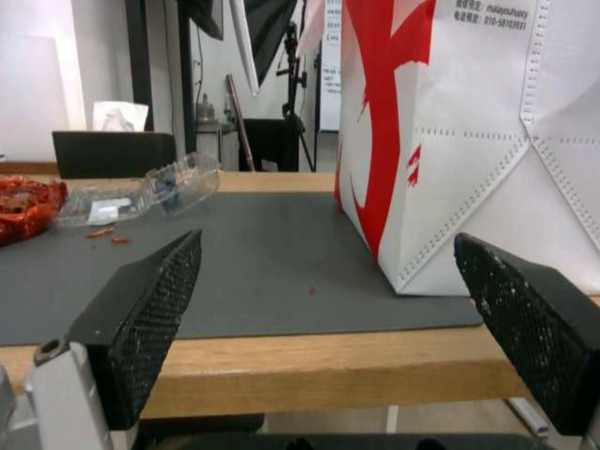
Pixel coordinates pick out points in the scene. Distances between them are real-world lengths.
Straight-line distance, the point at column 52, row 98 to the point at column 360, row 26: 30.5 inches.
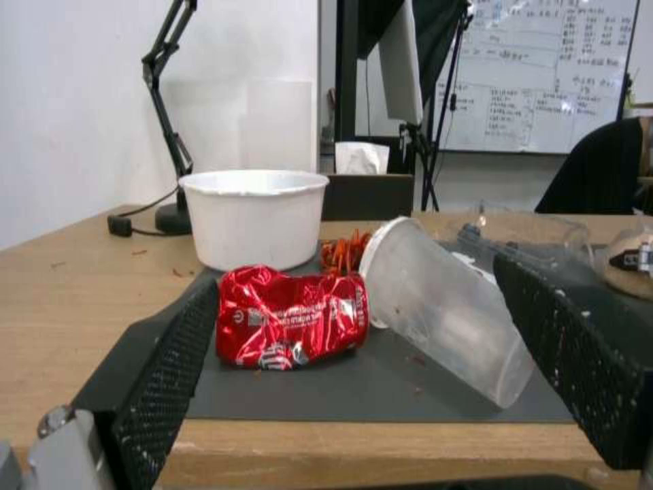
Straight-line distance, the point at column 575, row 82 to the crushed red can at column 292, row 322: 118.7 inches.
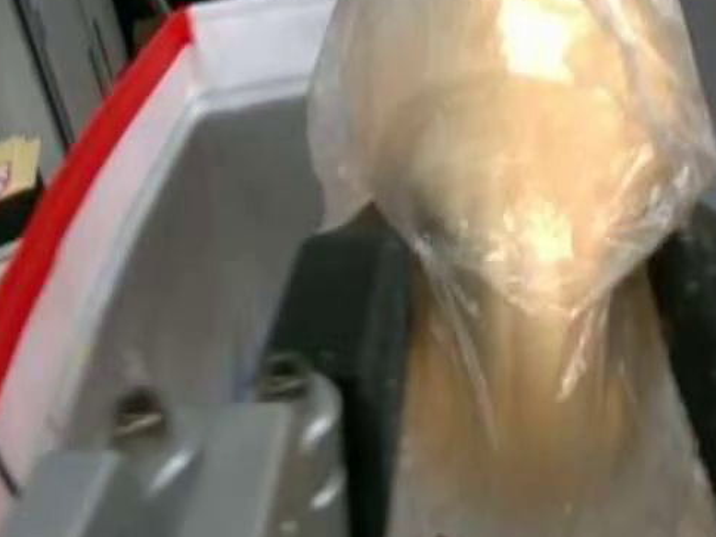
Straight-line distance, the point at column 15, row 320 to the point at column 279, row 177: 4.8 inches.
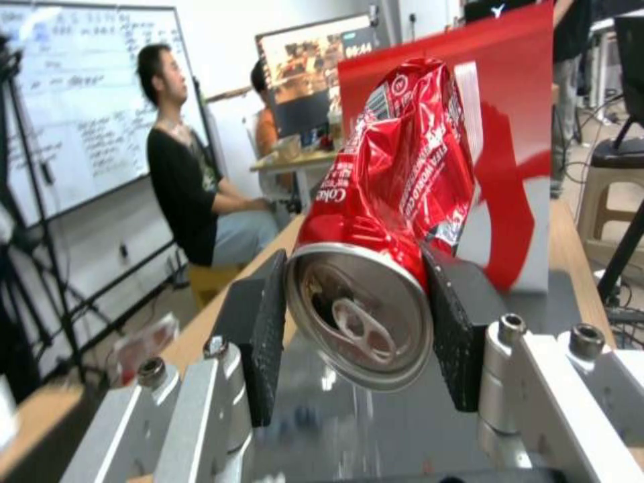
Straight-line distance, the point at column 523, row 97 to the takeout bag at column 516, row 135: 1.4 inches.
